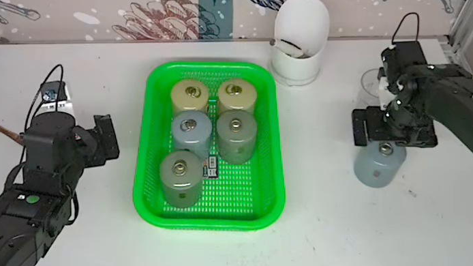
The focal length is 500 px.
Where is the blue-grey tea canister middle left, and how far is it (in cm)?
(191, 130), 95.1 cm
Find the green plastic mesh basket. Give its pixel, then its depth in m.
(153, 142), 0.934 m
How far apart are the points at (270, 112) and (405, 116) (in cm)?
27.0
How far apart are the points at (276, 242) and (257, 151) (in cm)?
18.4
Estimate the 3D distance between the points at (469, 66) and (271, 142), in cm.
63.7
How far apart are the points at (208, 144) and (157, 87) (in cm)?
16.2
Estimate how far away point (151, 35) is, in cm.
125.8
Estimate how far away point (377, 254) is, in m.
0.899
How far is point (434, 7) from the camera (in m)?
1.229
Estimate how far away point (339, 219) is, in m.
0.935
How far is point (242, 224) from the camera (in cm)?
81.3
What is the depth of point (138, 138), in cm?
93.6
